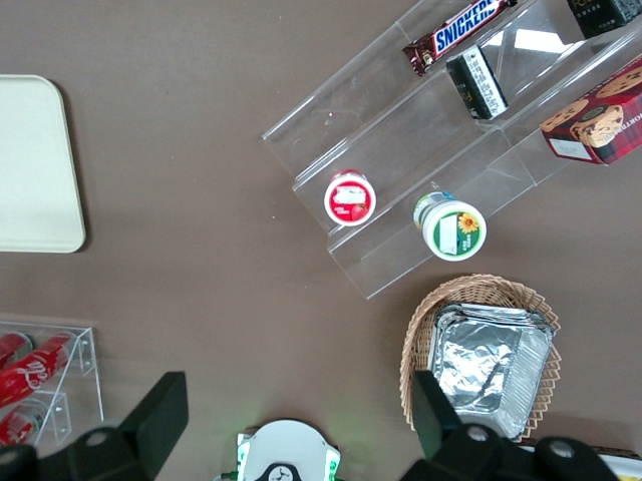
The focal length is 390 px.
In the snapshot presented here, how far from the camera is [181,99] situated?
1.814ft

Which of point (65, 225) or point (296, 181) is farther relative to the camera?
point (65, 225)

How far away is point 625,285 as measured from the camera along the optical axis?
599mm

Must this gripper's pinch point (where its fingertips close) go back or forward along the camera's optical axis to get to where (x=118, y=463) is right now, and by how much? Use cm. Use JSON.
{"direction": "back", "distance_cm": 7.2}

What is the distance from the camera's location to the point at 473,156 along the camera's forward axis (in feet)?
1.367

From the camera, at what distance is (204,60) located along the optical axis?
21.12 inches

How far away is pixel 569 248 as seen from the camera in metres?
0.586

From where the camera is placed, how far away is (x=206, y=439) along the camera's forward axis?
2.371 ft

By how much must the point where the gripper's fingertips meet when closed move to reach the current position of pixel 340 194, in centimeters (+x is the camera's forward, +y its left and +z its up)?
(25.5, -2.5, 10.2)

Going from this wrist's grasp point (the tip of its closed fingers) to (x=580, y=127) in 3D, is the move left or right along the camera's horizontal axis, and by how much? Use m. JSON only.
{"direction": "right", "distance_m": 0.230}

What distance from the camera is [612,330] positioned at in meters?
0.621

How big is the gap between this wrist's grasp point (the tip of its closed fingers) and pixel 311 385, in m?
0.561

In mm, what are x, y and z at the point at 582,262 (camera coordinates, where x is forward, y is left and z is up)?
(592, -397, -32)

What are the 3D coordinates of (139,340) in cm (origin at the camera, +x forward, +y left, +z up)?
(66.9, 32.4, -17.3)

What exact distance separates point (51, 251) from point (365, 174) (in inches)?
20.72

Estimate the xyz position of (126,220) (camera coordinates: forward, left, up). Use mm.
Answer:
(609, 315, 32)

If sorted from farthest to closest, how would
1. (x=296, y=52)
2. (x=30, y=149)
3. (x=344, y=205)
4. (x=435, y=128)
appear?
(x=30, y=149) > (x=296, y=52) > (x=435, y=128) > (x=344, y=205)

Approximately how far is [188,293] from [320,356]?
24.7 centimetres

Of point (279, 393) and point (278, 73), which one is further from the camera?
point (279, 393)

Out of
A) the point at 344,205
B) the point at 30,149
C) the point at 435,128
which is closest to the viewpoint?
the point at 344,205

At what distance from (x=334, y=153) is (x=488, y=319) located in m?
0.323

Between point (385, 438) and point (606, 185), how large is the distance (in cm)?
55.3

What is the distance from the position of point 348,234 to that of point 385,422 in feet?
1.386

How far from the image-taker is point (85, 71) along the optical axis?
0.548 meters

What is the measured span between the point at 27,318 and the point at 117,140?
0.366m

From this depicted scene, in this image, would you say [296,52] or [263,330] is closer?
[296,52]

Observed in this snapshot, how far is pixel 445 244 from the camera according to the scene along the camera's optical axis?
35.7 centimetres
